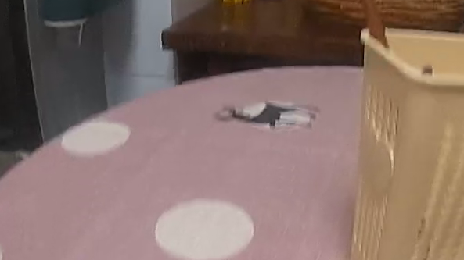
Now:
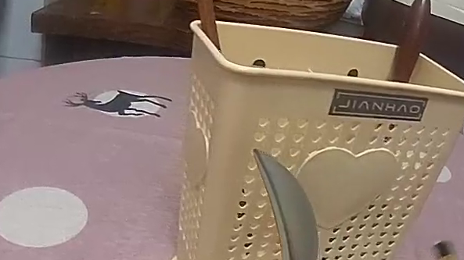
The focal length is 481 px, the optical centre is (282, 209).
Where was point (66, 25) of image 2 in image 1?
[198, 41]
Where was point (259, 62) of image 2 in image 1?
[428, 70]
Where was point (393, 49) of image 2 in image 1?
out of view
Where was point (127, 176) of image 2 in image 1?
[288, 187]
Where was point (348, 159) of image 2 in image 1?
out of view
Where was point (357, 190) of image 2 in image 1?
out of view
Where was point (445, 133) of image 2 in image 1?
out of view
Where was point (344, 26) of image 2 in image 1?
out of view
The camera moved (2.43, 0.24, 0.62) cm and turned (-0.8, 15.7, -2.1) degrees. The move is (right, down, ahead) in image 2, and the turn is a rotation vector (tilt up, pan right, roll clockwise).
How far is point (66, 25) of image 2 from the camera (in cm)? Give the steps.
Same point in image 1: (198, 41)
Lens distortion: too large to triangulate
Depth ≈ 72.7 cm
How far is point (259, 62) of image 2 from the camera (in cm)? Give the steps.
Same point in image 1: (428, 70)
Lens distortion: too large to triangulate
Depth ≈ 24.5 cm
